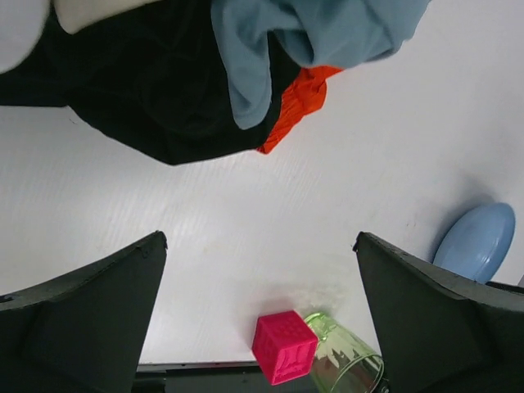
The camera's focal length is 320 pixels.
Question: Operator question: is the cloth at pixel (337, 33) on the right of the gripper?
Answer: yes

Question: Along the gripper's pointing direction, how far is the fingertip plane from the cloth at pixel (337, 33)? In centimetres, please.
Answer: 6.9 centimeters

